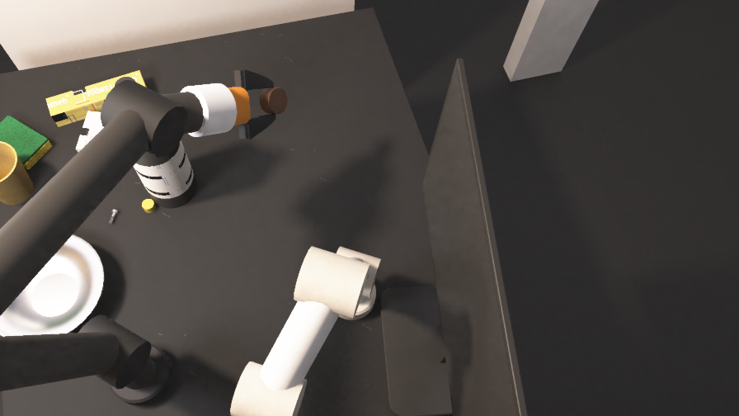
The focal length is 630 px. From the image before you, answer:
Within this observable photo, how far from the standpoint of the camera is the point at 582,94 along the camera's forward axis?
7.518ft

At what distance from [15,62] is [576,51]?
185.8cm

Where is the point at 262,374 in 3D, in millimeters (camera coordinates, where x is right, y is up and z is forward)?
(-117, -183, 694)

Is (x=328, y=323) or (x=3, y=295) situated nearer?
(x=3, y=295)

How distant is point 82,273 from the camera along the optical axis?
3.559 feet

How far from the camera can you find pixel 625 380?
1.85 metres

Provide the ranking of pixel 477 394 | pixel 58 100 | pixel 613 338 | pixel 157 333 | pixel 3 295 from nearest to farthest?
pixel 3 295, pixel 477 394, pixel 157 333, pixel 58 100, pixel 613 338

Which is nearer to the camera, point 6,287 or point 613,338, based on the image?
point 6,287

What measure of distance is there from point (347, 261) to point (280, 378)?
5.79 inches

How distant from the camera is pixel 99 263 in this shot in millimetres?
1060

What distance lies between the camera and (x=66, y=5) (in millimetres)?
1366

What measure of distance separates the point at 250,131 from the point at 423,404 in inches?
20.18

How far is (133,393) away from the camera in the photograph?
0.98 meters

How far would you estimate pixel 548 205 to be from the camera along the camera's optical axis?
2084mm

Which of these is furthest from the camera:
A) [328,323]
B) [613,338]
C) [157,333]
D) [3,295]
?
[613,338]

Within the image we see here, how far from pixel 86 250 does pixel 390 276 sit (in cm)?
52.5

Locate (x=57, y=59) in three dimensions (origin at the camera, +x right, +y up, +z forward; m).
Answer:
(-0.738, 0.352, 1.494)

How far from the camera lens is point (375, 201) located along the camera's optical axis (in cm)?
118.7

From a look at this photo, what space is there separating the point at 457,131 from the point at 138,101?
0.40 meters

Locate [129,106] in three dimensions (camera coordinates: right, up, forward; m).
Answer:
(-0.293, 0.125, 0.773)

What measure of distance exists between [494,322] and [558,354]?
1298 millimetres

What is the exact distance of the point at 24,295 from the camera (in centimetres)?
106.3

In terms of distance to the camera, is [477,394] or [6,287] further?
[477,394]
